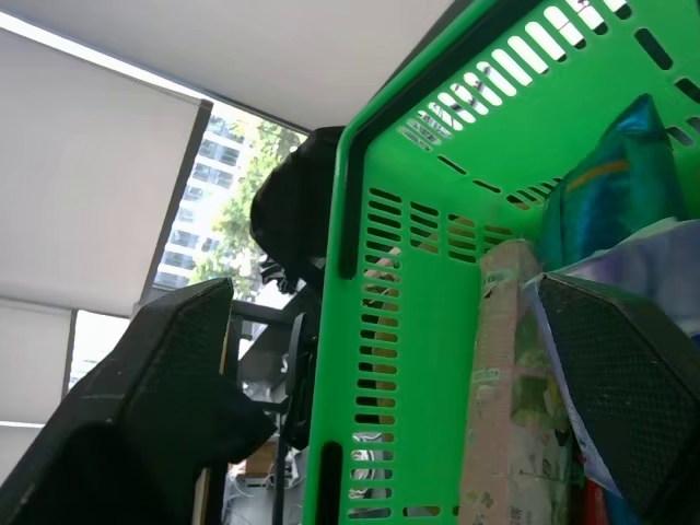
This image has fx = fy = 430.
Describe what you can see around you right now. I'm looking into a bright green plastic basket with slotted sides that holds several packaged items, including a shiny blue-green one and a long pinkish one. Dark gripper fingers show at the lower left and right. Beyond the basket are pale window blinds, a black draped item, and a window with a tree and a tall building outside.
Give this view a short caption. Packaged goods in a green basket
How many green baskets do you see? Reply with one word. One
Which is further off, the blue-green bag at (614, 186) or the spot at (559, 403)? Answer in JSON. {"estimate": "spot at (559, 403)"}
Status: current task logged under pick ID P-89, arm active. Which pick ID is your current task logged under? The current task is logged under pick ID P-89.
